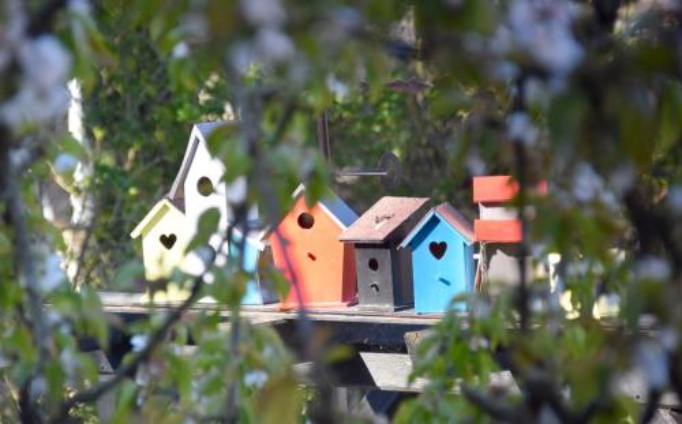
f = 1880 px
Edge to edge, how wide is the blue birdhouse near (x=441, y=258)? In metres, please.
0.131 m
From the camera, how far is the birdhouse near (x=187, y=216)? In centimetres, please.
360.1 cm
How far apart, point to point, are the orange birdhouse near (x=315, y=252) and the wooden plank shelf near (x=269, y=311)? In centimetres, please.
16.8 cm
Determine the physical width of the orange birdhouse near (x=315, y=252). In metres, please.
0.148 m
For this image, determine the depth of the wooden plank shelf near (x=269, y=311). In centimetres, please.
337.1 cm
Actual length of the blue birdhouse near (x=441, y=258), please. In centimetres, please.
19.4 cm
